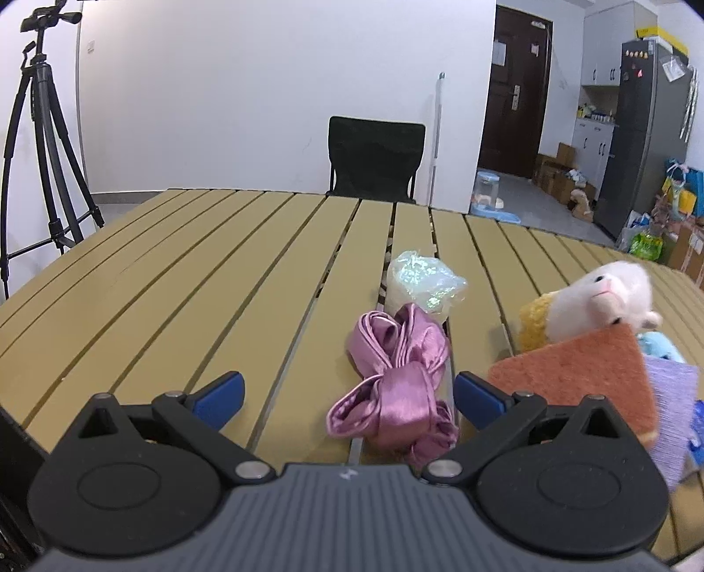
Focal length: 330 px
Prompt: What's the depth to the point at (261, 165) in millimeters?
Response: The photo places the point at (261, 165) at a depth of 1701 millimeters.

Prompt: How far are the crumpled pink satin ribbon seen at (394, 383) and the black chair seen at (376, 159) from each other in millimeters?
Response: The crumpled pink satin ribbon seen at (394, 383) and the black chair seen at (376, 159) sit about 1148 millimeters from each other.

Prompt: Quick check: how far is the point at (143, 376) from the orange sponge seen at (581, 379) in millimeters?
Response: A string stretched from the point at (143, 376) to the orange sponge seen at (581, 379) would measure 282 millimeters.

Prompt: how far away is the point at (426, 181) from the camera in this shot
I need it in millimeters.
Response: The point at (426, 181) appears at a camera distance of 1614 millimeters.

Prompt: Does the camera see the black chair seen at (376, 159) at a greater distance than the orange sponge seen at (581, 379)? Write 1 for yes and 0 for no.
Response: 1

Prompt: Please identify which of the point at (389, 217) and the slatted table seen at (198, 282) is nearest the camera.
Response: Of the point at (389, 217) and the slatted table seen at (198, 282), the lower depth value goes to the slatted table seen at (198, 282).

